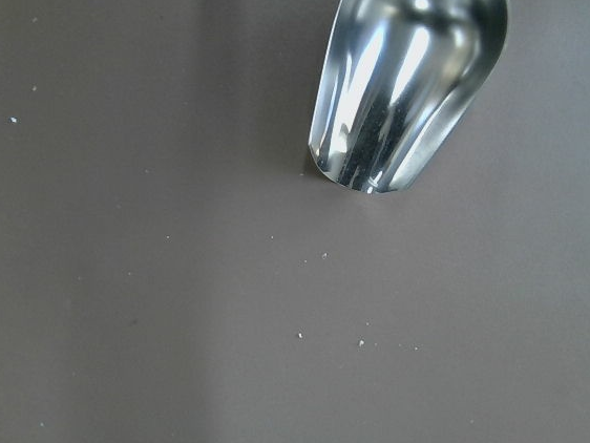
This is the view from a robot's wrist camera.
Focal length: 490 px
Distance, the surface at <27, 217> to the metal scoop at <405, 79>?
roughly 24.9 cm
please estimate depth for the metal scoop at <405, 79>
roughly 29.3 cm
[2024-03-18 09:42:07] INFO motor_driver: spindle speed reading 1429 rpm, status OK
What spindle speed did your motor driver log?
1429 rpm
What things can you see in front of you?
I can see a shiny metal scoop and some tiny pale crumbs on a flat surface.
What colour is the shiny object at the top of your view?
Silver
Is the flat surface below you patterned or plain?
It is plain and smooth-looking, with small pale specks scattered over it.
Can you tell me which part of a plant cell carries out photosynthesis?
The chloroplast
From the camera, how far is the surface at <86, 405>?
roughly 31.1 cm
